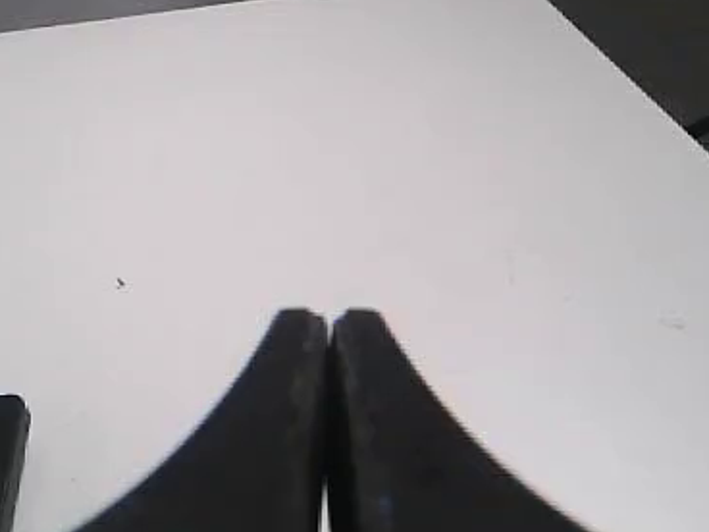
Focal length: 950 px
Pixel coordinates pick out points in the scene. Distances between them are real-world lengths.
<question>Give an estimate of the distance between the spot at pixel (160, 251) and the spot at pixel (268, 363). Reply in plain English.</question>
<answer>Measured point to point, the spot at pixel (160, 251) and the spot at pixel (268, 363) are 33.6 cm apart.</answer>
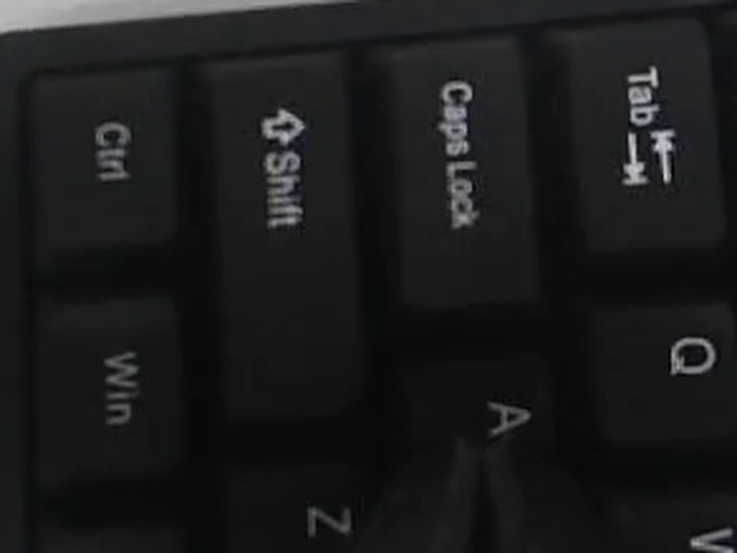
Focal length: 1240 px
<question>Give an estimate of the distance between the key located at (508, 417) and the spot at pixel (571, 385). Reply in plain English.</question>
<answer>Measured point to point, the key located at (508, 417) and the spot at pixel (571, 385) are 0.7 cm apart.</answer>
